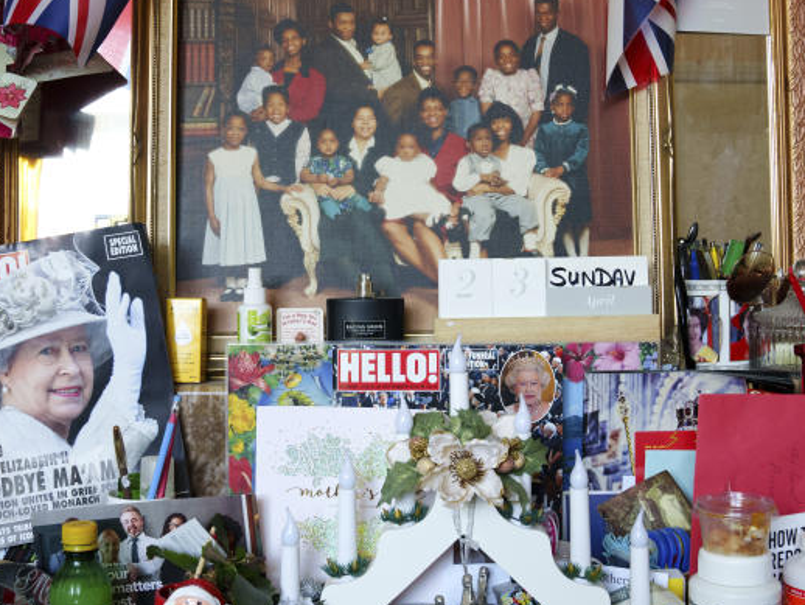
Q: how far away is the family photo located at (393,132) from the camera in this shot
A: 1.44 m.
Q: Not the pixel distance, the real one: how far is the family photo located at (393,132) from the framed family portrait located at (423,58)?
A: 0.09 m.
